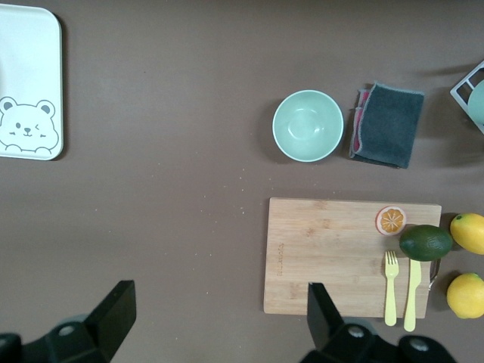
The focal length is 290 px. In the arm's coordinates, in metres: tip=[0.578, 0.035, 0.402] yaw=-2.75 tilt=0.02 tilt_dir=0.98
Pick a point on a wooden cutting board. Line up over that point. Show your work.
Wooden cutting board: at (328, 242)
Where the gripper would land: (240, 186)
Error right in the image ≈ 0.172 m
Error up in the image ≈ -0.109 m
Image right, in the arm's axes = (cos(yaw), sin(yaw)) = (cos(-2.75), sin(-2.75)) = (-0.924, -0.382)
Image up, in the arm's axes = (-sin(yaw), cos(yaw)) = (0.382, -0.924)
Move = error right × image right + error up × image up = 0.172 × (-0.924, -0.382) + (-0.109) × (0.382, -0.924) = (-0.201, 0.035) m
Goal = tip + move = (0.578, 0.035) + (-0.201, 0.035) = (0.377, 0.070) m
Distance to move = √((-0.201)² + 0.035²) = 0.204 m
Lined up before moving (within 0.02 m)? 0.204 ≥ 0.02, so no
